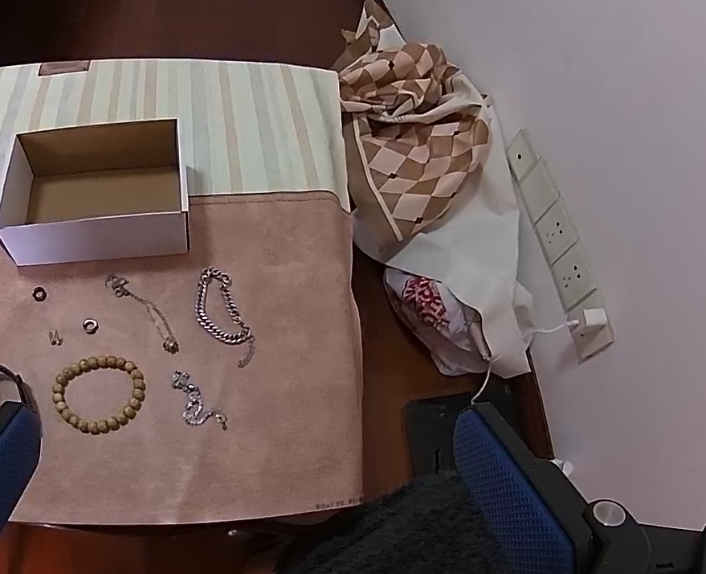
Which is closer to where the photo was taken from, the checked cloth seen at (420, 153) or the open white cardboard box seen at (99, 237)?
The open white cardboard box is the nearer one.
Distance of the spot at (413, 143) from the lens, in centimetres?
Somewhere near 97.5 centimetres.
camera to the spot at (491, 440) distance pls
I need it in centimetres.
Estimated at 10.1 centimetres.
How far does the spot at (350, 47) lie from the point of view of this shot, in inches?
I'd say 41.5 inches.
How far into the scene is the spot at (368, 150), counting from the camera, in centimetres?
About 93.5 centimetres.
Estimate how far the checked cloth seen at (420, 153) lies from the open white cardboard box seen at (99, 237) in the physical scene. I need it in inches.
Just about 27.1 inches.
